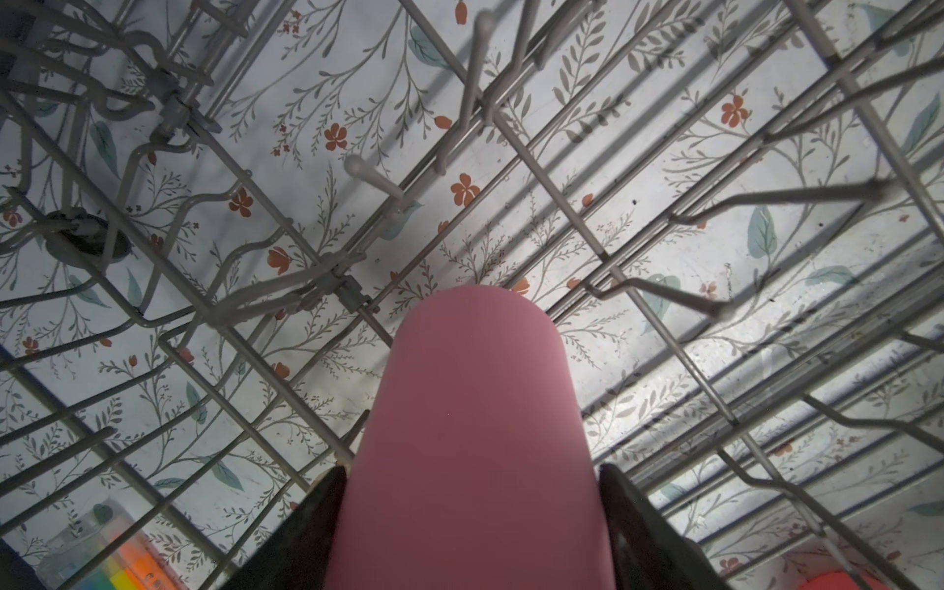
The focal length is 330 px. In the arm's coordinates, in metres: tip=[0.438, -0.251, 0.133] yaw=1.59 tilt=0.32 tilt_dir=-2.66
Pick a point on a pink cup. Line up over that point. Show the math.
Pink cup: at (479, 407)
Where the gripper would land: (495, 347)
Gap right in the image ≈ 0.004 m
Gap up in the image ≈ 0.027 m (as if seen from straight overhead; perspective puts the point's pixel below the landing spot)
Image right, in the arm's axes = (cos(yaw), sin(yaw)) = (cos(1.59), sin(1.59)) = (-0.019, 1.000)
Image up, in the arm's axes = (-sin(yaw), cos(yaw)) = (-1.000, -0.019)
Move = gap right × image right + gap up × image up = 0.004 × (-0.019, 1.000) + 0.027 × (-1.000, -0.019) = (-0.027, 0.003) m
Goal = tip + move = (0.438, -0.251) + (-0.027, 0.003) = (0.411, -0.248) m
Distance to move = √((-0.027)² + 0.003²) = 0.027 m
Already lined up (within 0.02 m)? 0.027 ≥ 0.02, so no
